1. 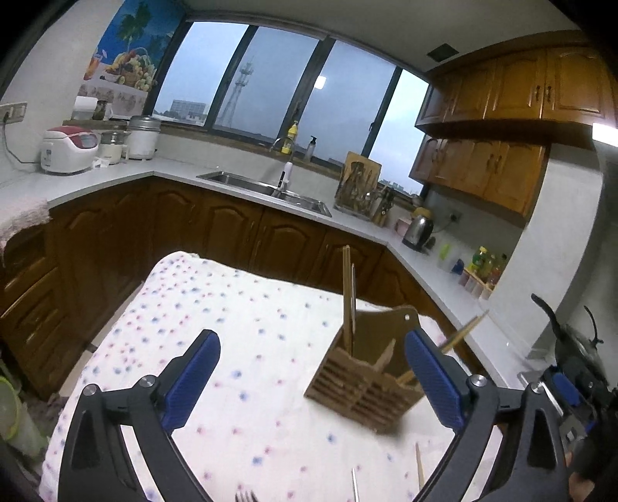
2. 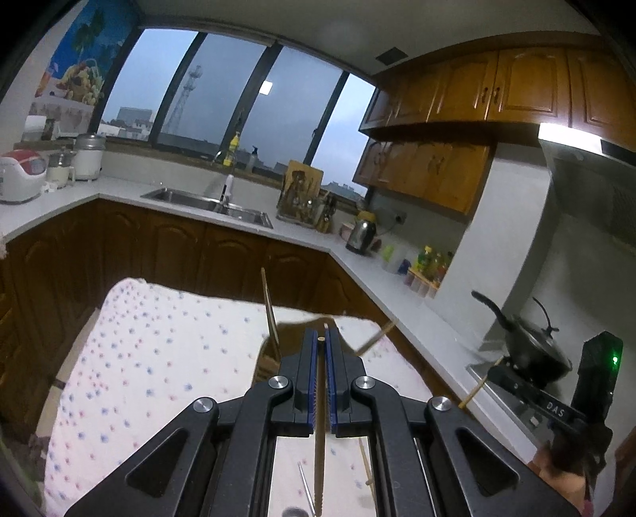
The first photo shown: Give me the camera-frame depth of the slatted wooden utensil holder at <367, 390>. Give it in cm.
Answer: The slatted wooden utensil holder at <367, 390> sits about 28 cm away.
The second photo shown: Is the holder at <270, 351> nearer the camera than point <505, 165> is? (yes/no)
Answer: Yes
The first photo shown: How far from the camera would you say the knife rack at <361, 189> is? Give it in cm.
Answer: Depth: 157 cm.
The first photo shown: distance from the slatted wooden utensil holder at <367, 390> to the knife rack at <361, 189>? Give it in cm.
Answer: Straight line: 149 cm.
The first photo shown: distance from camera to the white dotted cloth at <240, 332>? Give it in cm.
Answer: 39 cm, roughly.
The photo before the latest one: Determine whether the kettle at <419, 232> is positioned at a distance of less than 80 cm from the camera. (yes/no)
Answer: No
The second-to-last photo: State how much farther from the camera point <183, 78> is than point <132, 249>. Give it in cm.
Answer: It's 26 cm deeper.
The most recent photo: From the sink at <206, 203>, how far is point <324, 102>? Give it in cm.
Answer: It comes to 128 cm.
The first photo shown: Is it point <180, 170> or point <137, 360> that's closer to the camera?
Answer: Point <137, 360> is nearer the lens.
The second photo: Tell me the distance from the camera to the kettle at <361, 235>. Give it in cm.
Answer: That's 153 cm.
